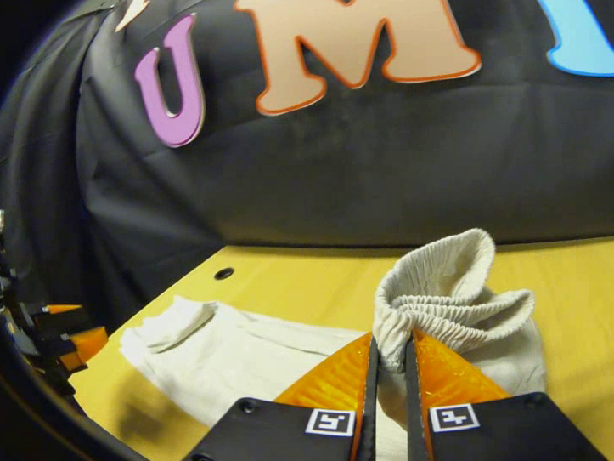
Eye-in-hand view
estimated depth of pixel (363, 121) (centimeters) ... 43.2
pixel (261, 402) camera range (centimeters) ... 7.4
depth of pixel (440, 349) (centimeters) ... 10.7
